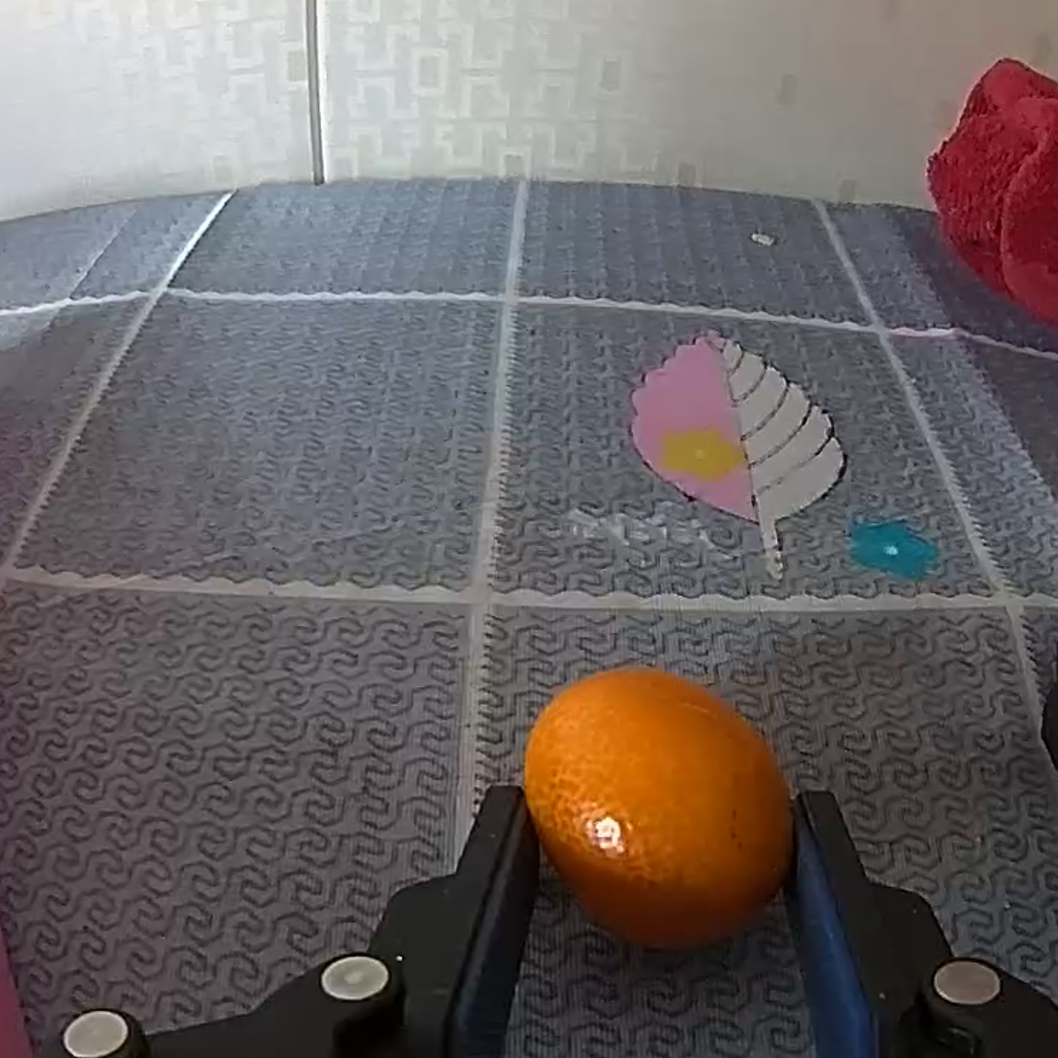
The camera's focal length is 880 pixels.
[INFO] object width the orange at pixel (659, 800): 3 cm
[INFO] lens-to-orange at pixel (659, 800) distance: 10 cm
